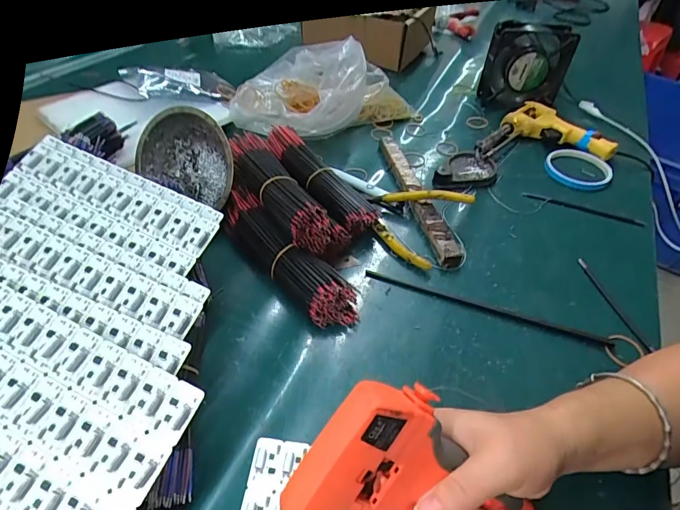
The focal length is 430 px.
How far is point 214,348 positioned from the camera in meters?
0.371

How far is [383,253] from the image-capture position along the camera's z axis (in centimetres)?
46.3

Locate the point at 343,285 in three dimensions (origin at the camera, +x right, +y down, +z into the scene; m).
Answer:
(0.003, 0.028, 0.382)

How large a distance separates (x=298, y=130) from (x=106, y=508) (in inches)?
17.12

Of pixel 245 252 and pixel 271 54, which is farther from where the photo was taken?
pixel 271 54

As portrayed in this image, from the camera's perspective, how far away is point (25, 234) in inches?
13.07

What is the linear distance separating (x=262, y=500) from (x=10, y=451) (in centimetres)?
15.7

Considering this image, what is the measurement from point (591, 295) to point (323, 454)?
0.360 m

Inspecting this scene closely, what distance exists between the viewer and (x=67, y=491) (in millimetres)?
246

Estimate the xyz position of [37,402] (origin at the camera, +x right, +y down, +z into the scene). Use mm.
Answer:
(-188, 91, 266)

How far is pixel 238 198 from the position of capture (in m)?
0.464

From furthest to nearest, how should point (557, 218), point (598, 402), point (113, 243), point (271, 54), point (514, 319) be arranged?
point (271, 54) → point (557, 218) → point (514, 319) → point (113, 243) → point (598, 402)

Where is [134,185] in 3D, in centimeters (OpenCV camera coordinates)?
(-17.8, -6.0, 37.0)

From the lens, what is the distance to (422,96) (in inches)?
41.33

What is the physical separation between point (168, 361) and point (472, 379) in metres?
0.247

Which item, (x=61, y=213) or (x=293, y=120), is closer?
(x=61, y=213)

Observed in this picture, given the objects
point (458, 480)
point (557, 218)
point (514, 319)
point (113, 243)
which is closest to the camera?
point (458, 480)

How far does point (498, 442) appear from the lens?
0.239m

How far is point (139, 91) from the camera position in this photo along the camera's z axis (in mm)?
542

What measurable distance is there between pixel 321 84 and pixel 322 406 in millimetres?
414

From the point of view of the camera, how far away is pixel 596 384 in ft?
1.000
